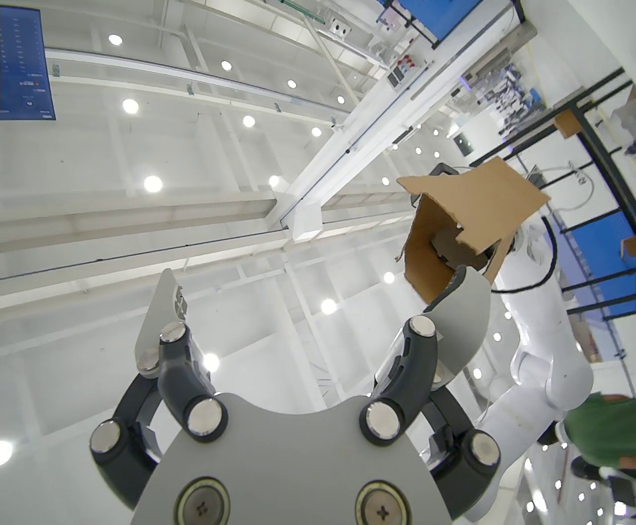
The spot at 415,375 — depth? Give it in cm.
Roughly 6.8 cm from the viewpoint.
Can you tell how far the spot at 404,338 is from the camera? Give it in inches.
It's roughly 3.2 in from the lens.
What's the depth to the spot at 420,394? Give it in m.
It's 0.064 m away.
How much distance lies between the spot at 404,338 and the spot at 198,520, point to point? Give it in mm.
Just about 70 mm.
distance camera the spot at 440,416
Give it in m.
It's roughly 0.076 m from the lens.
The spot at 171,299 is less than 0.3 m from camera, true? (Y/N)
Y
